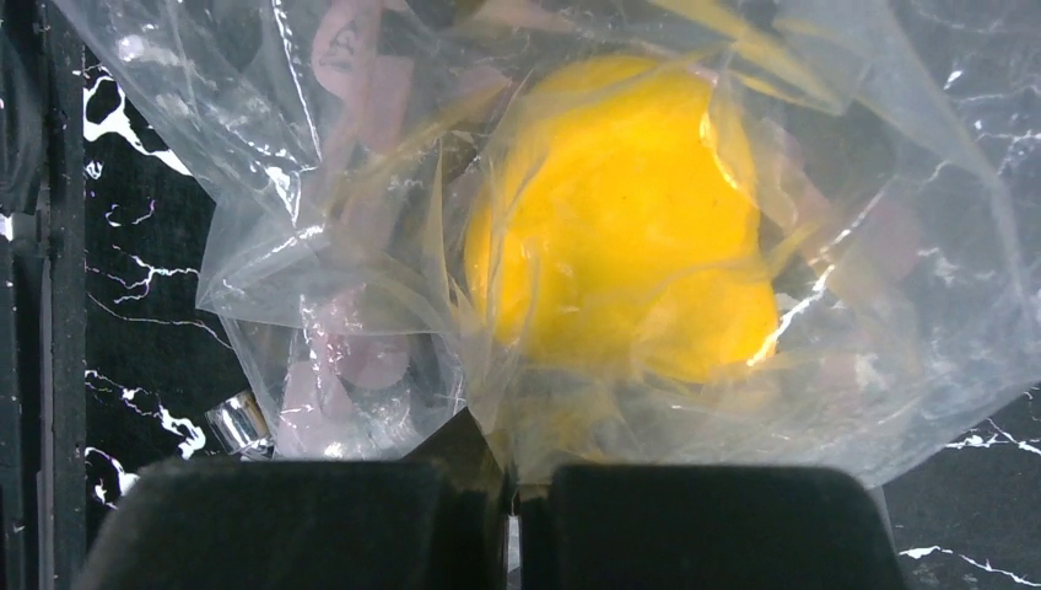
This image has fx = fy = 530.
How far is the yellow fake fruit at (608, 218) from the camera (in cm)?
14.2
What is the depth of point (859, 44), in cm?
13.8
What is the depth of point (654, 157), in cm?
12.7
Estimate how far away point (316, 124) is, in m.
0.17
